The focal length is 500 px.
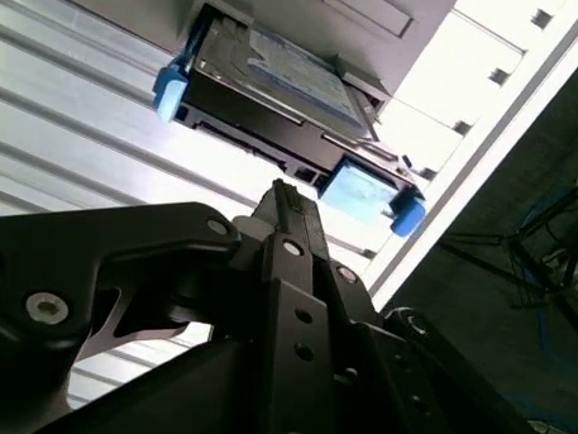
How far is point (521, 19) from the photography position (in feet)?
1.088

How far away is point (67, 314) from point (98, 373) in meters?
0.438

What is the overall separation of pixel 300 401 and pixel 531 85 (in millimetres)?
343

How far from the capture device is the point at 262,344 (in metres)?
0.087

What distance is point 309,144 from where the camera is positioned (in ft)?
0.651

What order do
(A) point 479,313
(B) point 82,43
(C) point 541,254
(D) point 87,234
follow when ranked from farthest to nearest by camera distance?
1. (A) point 479,313
2. (C) point 541,254
3. (B) point 82,43
4. (D) point 87,234

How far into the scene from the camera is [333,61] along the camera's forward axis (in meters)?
0.326

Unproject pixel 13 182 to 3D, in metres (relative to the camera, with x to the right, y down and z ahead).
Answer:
(-0.207, -0.026, 0.362)

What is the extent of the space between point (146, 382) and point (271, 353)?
0.021 meters

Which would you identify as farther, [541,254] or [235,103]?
[541,254]

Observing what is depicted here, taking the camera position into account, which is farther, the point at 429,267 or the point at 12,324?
the point at 429,267

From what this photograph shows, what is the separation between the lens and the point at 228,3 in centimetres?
30.5

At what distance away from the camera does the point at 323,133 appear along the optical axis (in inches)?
7.76

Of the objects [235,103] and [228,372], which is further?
[235,103]

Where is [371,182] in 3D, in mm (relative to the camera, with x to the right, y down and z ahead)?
(32, -13, 204)

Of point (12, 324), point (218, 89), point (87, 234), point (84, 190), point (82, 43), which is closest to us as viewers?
point (12, 324)

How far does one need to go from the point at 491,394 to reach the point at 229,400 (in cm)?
6.5

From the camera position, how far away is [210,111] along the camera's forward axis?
0.189 metres

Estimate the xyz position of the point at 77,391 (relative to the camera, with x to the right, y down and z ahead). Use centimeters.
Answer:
(-20.9, 17.3, 47.1)

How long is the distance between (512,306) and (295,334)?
157.8 centimetres

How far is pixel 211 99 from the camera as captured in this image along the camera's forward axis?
0.187 meters

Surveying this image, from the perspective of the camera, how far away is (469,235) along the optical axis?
53.24 inches
